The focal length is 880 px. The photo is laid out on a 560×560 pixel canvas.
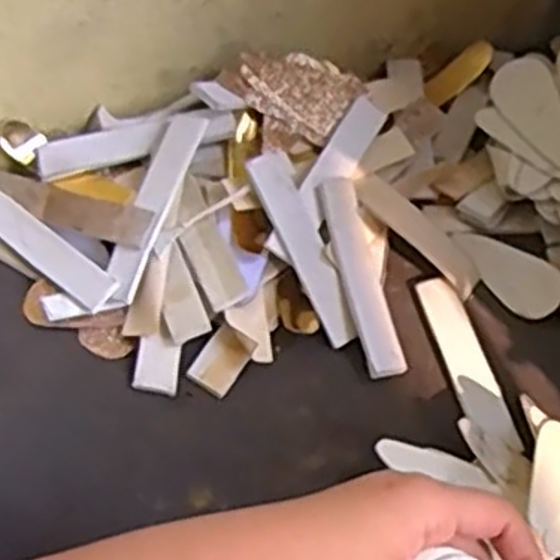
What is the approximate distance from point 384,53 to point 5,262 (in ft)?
0.876

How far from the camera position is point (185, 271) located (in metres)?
0.455

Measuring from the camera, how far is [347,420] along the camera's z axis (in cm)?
43.9

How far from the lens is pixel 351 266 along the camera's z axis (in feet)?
1.533

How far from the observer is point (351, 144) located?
19.42 inches

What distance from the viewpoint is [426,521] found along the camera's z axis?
1.041 ft

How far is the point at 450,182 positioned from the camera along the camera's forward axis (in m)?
0.516

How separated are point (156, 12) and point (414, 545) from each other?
30.4 centimetres

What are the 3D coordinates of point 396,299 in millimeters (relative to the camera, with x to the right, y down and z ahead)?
(63, 12, 482)

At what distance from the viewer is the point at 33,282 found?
1.507 ft

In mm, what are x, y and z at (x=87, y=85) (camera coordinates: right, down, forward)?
(-105, -103, 490)

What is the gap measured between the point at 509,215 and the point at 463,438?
0.153 m

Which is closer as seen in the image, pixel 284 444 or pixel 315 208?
pixel 284 444

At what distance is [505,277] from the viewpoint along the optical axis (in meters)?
0.492

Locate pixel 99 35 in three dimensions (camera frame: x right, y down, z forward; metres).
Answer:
(-0.093, -0.124, 0.468)

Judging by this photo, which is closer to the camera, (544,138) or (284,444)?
(284,444)

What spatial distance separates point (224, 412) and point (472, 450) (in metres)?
0.122

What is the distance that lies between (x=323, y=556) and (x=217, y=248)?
7.86 inches

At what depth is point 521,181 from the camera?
1.626ft

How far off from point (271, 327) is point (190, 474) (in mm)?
95
